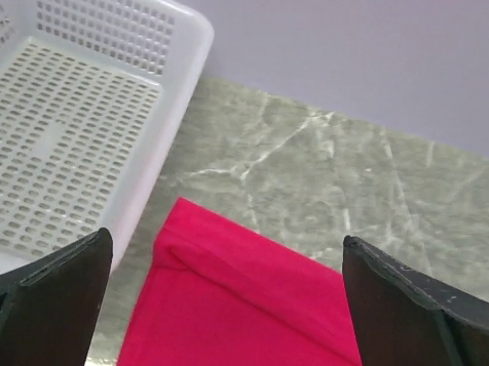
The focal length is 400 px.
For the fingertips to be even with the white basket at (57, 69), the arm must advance 0.350 m.
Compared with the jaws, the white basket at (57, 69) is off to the left.
